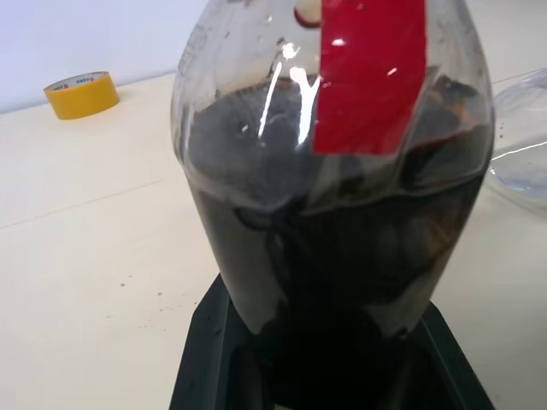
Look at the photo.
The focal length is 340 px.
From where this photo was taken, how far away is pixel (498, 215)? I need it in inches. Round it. 7 in
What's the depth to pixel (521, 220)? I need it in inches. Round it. 7 in
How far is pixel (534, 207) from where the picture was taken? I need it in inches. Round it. 7 in
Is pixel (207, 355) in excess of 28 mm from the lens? yes
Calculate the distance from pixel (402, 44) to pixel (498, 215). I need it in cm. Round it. 15 cm
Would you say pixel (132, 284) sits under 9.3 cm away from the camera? no
